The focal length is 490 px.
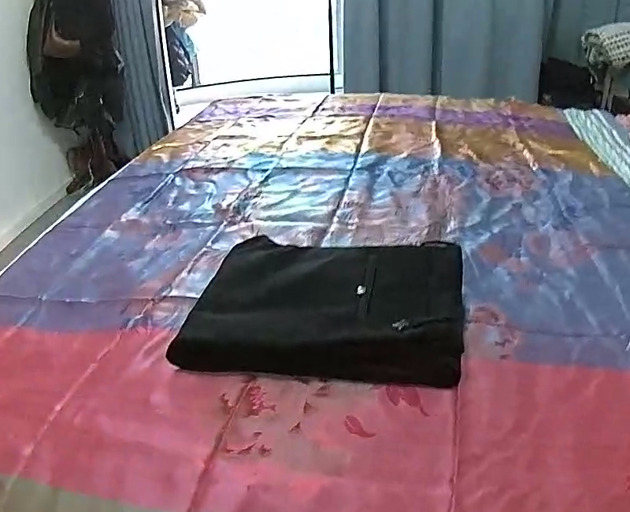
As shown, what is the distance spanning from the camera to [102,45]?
2285 millimetres

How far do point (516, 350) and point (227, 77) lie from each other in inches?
137.34

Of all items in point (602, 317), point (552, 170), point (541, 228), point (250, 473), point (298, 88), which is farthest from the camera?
point (298, 88)

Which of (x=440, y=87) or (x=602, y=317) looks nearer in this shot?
(x=602, y=317)

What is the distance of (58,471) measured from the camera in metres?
0.443

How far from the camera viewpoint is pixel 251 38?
10.999ft

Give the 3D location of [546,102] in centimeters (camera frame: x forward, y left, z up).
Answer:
(224.4, -113.5, 86.7)

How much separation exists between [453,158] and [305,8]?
2539mm

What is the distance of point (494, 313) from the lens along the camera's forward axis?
616 millimetres

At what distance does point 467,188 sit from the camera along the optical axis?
0.995 metres

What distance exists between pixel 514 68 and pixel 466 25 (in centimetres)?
32.6

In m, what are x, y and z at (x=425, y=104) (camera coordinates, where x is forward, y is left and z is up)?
(1.667, -0.372, 0.562)

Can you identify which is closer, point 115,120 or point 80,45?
point 80,45

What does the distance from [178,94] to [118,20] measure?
1045 millimetres

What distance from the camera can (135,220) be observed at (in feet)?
3.232

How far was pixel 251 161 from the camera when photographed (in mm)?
1222

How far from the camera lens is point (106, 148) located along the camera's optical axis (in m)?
2.716

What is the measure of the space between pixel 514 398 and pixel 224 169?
0.912m

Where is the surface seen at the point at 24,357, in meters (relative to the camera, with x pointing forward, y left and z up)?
(0.633, 0.445, -0.120)

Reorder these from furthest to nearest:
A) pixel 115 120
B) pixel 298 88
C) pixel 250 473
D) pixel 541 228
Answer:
pixel 298 88 → pixel 115 120 → pixel 541 228 → pixel 250 473

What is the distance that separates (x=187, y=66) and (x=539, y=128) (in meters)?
2.747

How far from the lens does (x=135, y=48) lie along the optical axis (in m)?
2.648

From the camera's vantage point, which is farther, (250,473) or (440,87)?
(440,87)
